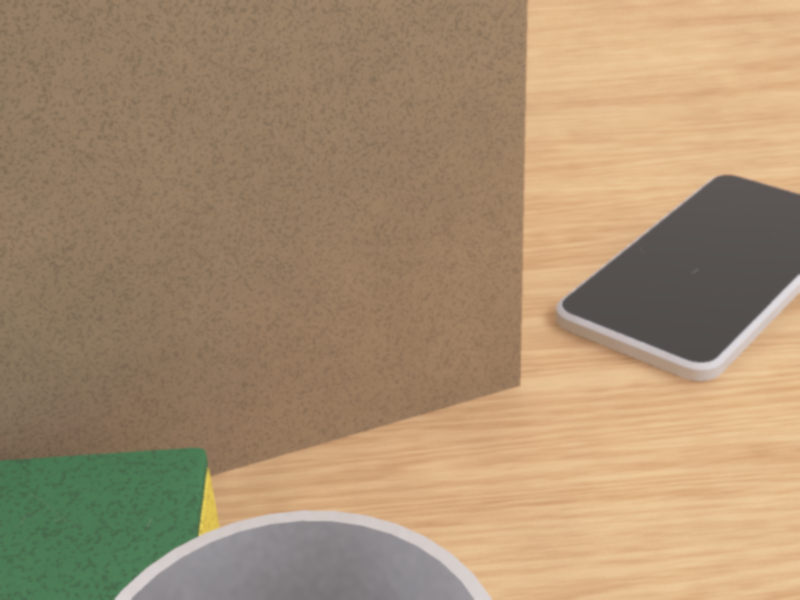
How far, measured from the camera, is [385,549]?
241 millimetres

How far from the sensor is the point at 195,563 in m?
0.238

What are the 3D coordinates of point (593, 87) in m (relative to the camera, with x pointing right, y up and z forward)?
(0.107, 0.118, 0.637)

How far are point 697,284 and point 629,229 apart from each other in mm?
61

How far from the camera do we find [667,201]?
527 millimetres

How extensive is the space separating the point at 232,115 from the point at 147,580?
0.142 meters

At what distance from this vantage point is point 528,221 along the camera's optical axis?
517 millimetres

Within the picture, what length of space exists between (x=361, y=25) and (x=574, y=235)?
20.8 centimetres

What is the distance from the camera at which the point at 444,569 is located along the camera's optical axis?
9.09 inches

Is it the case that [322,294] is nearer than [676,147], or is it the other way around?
[322,294]

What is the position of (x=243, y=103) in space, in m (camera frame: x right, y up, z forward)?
(-0.044, 0.055, 0.321)

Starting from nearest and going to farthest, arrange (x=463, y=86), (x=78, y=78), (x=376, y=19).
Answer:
(x=78, y=78) → (x=376, y=19) → (x=463, y=86)

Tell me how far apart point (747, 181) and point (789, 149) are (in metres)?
0.058

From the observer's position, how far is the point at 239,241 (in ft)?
1.127

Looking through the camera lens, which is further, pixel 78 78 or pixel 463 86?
pixel 463 86

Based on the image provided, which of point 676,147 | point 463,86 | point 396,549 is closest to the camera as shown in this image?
point 396,549

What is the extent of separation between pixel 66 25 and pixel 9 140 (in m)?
0.034

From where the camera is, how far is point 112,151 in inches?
12.36

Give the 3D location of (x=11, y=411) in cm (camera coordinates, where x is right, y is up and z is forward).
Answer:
(-11.6, -3.3, 34.4)

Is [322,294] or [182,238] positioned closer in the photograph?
[182,238]

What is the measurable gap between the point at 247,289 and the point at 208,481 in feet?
0.195

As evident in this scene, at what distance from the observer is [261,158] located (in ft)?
1.090

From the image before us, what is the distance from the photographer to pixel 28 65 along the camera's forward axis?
29.4 cm
